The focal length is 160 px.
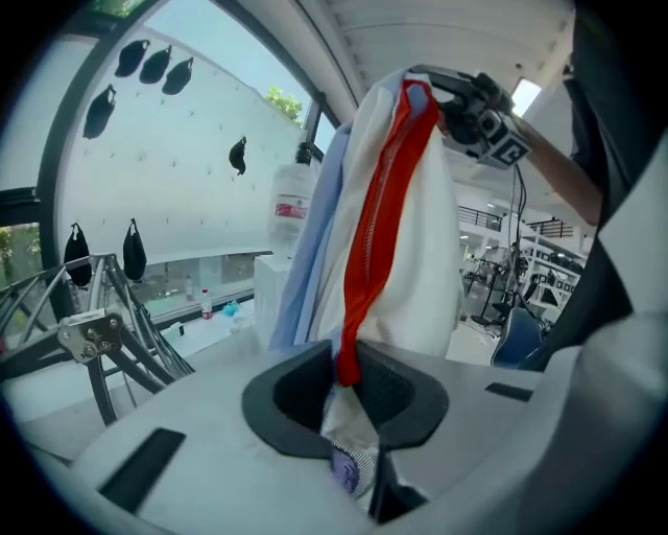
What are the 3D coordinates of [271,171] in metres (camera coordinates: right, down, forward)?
(-0.552, -0.788, 1.154)

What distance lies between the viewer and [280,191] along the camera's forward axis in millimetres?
659

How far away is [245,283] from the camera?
1.240m

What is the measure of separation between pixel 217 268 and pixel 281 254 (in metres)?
0.640

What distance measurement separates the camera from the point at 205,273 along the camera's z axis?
0.883m

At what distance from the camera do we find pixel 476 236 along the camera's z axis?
11.701 feet

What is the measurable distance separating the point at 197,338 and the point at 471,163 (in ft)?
13.905

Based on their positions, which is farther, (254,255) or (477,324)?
(477,324)

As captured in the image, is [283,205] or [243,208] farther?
[243,208]

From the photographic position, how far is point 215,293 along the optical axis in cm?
98.5

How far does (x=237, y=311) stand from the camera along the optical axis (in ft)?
3.177

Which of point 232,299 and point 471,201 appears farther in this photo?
point 471,201

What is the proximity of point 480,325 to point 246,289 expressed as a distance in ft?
11.642

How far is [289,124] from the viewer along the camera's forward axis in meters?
1.121

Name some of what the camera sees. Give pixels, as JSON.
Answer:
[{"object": "garment", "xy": [397, 241]}]

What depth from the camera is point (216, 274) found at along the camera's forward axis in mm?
968

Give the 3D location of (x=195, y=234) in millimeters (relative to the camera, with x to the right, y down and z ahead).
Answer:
(-860, -189, 757)

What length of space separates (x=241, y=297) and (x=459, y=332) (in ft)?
9.151
